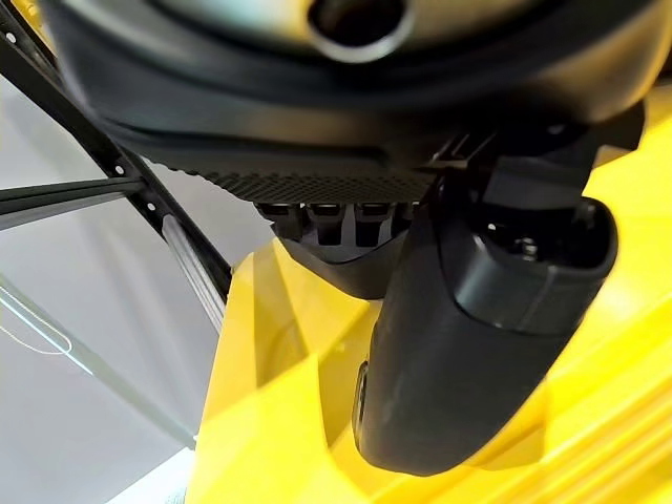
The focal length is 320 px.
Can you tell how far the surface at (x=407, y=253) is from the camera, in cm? 8 cm
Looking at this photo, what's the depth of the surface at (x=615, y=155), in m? 0.06 m
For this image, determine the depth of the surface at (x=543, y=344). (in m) 0.07 m
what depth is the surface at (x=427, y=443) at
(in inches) 3 in
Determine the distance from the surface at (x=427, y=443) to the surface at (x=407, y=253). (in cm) 5 cm
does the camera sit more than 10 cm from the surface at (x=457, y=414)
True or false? False
